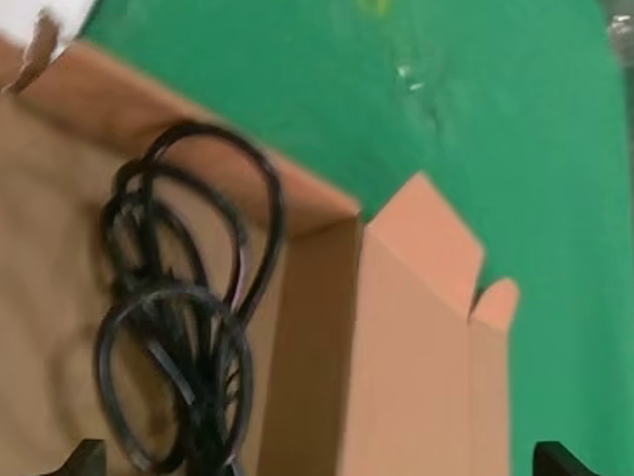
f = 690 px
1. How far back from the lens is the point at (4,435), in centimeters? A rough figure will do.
26
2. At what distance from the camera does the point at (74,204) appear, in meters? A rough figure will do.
0.30
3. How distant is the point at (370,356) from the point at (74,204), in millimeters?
164
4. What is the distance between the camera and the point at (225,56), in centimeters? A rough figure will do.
39
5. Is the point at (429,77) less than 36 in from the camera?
Yes.
